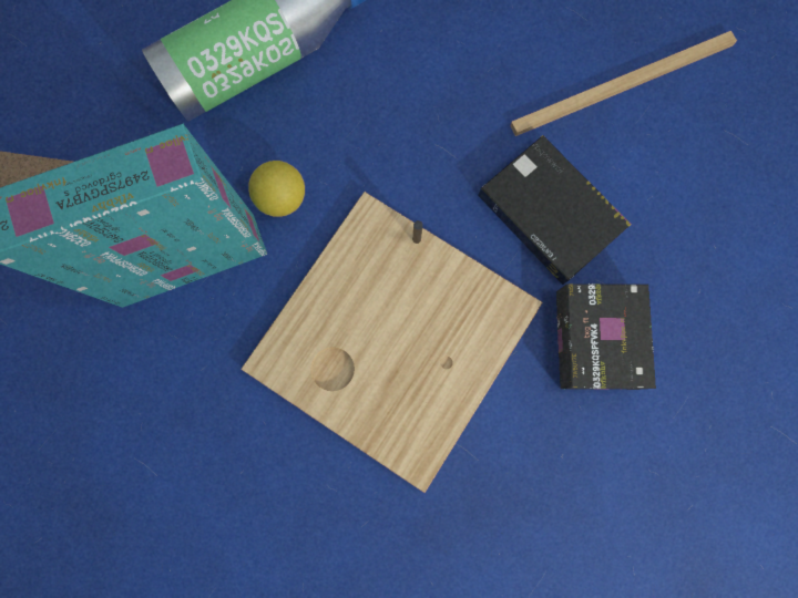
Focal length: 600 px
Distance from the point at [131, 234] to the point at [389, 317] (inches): 7.0 inches
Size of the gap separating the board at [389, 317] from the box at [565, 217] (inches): 0.9 inches
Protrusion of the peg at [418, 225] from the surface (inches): 1.4 inches
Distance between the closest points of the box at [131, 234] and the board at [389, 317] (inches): 1.4 inches
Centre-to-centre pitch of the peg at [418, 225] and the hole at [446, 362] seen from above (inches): 3.6 inches
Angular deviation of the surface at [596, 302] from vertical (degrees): 90 degrees
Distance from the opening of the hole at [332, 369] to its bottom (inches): 0.3 inches
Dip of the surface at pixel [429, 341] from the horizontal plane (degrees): 0 degrees
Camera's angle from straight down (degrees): 10 degrees
